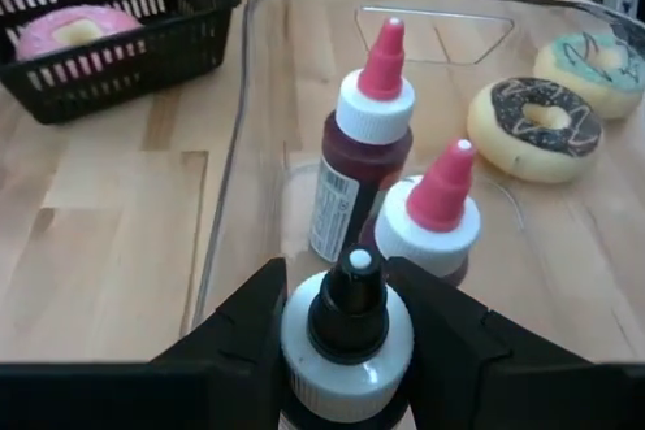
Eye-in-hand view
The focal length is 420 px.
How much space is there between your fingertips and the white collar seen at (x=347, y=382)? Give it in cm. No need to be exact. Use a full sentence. The white collar seen at (x=347, y=382) sits 4 centimeters from the gripper's fingertips.
